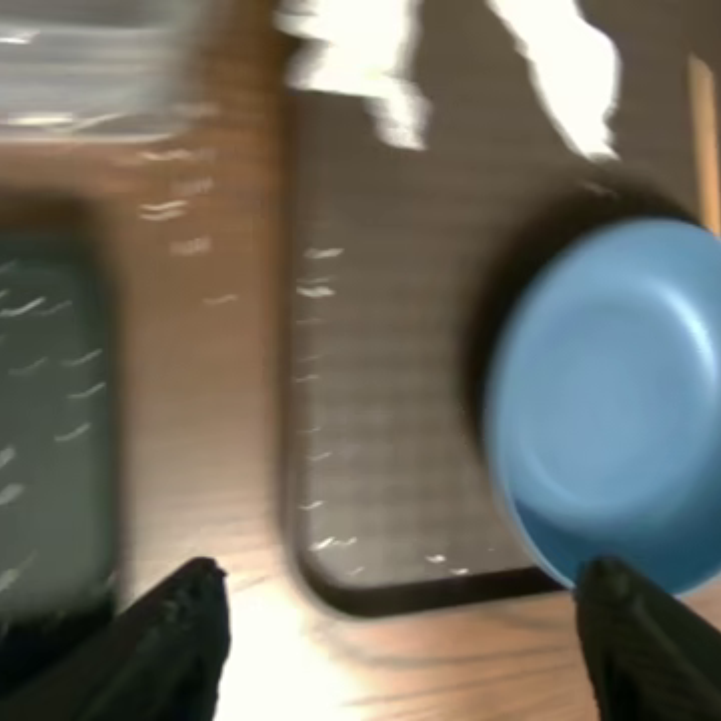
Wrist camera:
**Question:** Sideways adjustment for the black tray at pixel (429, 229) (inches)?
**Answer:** 0.7 to the right

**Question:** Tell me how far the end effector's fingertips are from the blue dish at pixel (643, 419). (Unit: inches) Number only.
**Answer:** 13.1

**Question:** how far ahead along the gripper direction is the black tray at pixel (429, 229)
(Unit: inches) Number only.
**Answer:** 10.5

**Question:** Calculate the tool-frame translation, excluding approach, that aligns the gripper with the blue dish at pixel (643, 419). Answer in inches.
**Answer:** 5.9 to the right, 5.2 down

